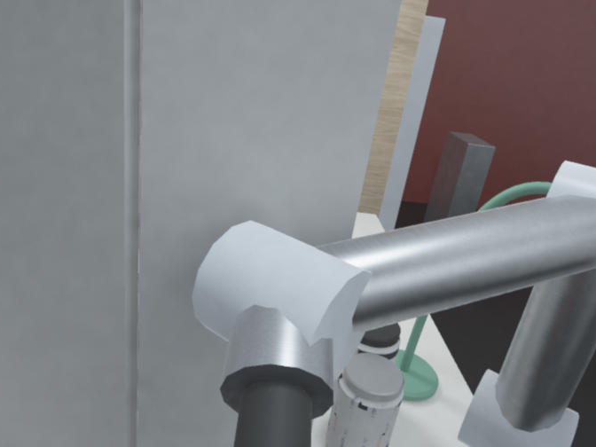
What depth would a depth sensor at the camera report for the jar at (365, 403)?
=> 22.8 in
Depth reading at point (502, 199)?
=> 25.4 in
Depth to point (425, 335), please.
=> 37.0 in
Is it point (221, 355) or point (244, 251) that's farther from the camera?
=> point (221, 355)
